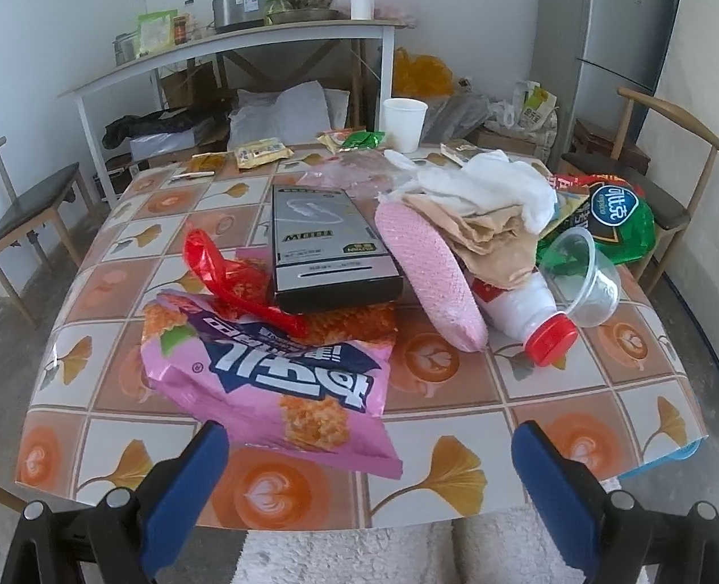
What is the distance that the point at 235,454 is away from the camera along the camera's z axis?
179 millimetres

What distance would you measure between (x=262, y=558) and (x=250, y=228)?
31.5 cm

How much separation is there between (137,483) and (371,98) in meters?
1.68

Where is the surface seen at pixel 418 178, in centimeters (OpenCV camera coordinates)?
(4.5, -8.9, 26.0)

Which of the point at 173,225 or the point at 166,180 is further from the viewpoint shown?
the point at 166,180

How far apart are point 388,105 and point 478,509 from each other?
55.4 centimetres

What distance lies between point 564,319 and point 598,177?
228 mm

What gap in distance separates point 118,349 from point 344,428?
0.23 m

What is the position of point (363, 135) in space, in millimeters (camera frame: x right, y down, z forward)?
(5, -242, 501)

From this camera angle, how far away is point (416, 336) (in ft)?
0.82

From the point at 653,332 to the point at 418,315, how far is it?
9.93 inches

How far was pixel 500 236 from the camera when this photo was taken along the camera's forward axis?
0.24 m

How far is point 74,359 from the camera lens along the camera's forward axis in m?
0.23

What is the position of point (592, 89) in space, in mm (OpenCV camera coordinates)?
(1121, -1045, 1225)

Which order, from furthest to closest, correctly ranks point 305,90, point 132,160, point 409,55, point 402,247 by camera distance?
point 409,55 > point 305,90 > point 132,160 > point 402,247

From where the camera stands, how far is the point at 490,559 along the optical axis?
18.3 centimetres

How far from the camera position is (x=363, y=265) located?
222 millimetres

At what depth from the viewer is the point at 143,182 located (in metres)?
0.51

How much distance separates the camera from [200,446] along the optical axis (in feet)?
0.28

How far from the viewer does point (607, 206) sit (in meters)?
0.28

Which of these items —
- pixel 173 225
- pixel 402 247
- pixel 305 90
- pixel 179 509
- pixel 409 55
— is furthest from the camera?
pixel 409 55

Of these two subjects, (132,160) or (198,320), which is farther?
(132,160)

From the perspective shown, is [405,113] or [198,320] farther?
[405,113]
